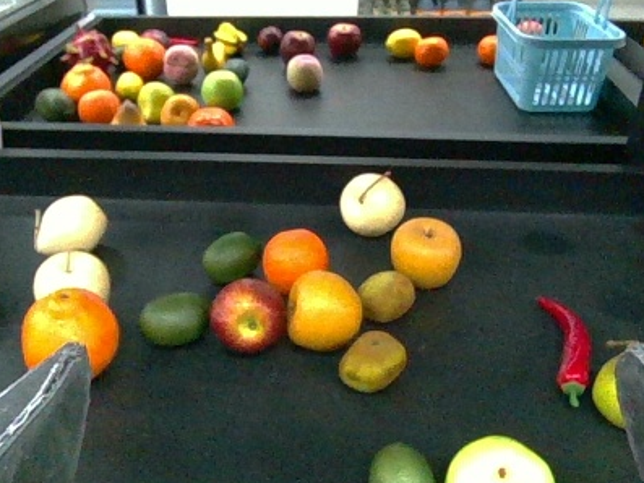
What is the distance between the camera and the surface at <64, 20>? Around 74.3 in.
The blue basket @ <558, 54> and the surface at <135, 401>: distance? roughly 46.5 in
Judging by depth only, is the blue basket @ <558, 54> nearer to the viewer than the surface at <2, 480>? No
Hey, which is nearer the camera, the red chili @ <570, 342> or the surface at <33, 334>? the surface at <33, 334>
Answer this for the image: the surface at <122, 383> closer to the camera than the surface at <4, 263>? Yes
In this picture, how far from the camera is the surface at <135, 401>? Somewhere near 25.8 in.
Camera-to-surface at <490, 49> range? 71.3 in, roughly.
